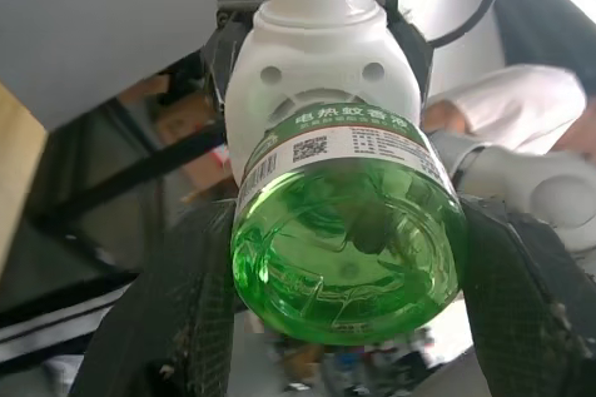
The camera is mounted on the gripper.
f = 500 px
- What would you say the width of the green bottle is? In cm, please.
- 3.9 cm.
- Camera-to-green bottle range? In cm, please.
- 8.7 cm.
